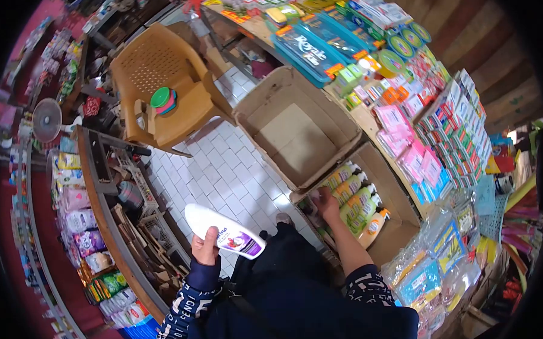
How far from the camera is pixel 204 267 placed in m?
0.283

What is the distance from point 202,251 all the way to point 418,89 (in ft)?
2.682

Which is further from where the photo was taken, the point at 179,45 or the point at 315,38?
the point at 179,45

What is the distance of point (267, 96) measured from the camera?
2.209 feet

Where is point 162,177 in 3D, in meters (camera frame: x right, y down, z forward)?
(-0.958, 0.070, 1.423)

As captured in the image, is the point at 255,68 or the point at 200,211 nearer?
the point at 200,211

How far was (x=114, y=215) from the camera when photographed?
2.339 feet

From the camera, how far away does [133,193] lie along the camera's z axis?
37.64 inches

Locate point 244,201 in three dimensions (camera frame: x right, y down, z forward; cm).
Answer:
(-19.5, 23.1, 133.0)

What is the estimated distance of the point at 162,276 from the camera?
75.4 cm

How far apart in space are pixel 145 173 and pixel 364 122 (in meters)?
1.682

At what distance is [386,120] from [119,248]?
1205 millimetres

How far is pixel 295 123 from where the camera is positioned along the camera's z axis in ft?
2.864

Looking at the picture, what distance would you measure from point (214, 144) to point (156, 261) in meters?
0.954

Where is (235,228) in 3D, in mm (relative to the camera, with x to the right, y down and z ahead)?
(-66, 108, 321)

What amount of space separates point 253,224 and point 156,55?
1.353 meters

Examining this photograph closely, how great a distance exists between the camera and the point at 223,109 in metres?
1.023

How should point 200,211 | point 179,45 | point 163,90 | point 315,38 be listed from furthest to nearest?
point 163,90 → point 179,45 → point 315,38 → point 200,211

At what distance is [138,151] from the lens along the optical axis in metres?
1.312

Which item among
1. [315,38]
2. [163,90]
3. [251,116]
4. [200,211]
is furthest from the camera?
[163,90]

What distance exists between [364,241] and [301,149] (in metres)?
0.505

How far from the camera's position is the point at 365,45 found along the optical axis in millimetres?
479

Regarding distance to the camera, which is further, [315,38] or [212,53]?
[212,53]
